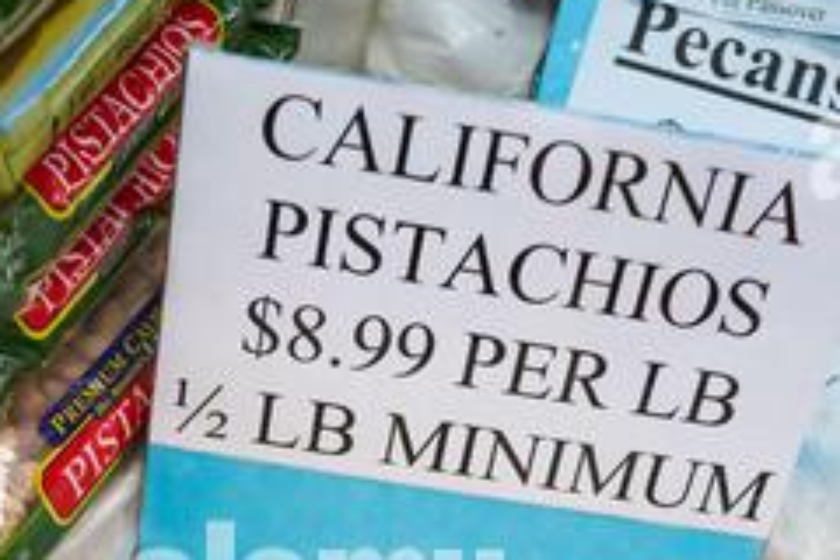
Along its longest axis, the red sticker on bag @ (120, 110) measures 9.6 cm.
